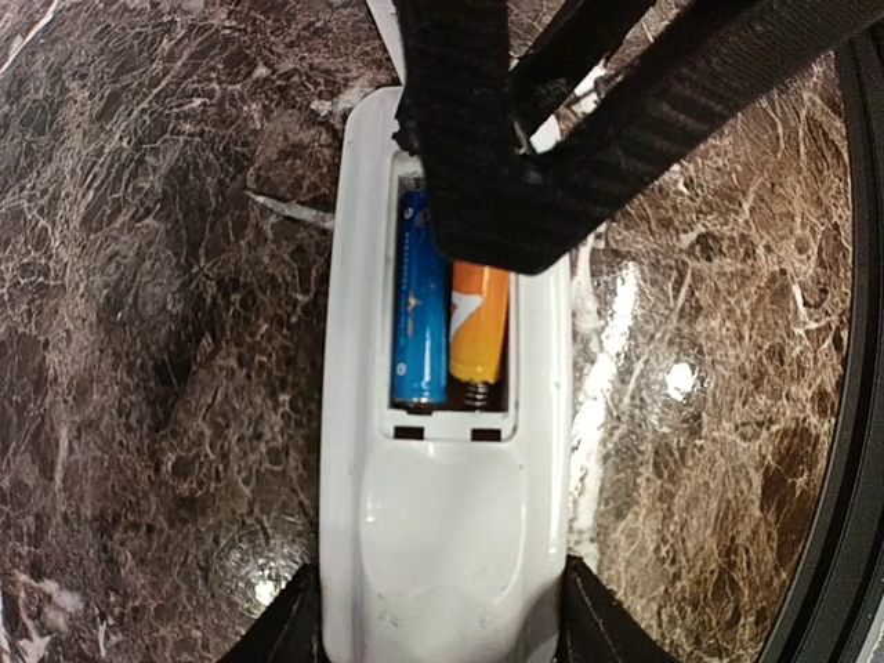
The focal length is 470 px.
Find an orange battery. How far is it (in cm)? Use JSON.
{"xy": [478, 332], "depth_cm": 8.5}
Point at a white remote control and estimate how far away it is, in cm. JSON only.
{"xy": [442, 525], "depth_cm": 7.9}
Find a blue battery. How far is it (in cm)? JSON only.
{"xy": [417, 304], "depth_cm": 8.7}
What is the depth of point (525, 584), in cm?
7.8
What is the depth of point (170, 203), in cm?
11.0
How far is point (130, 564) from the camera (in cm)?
9.3
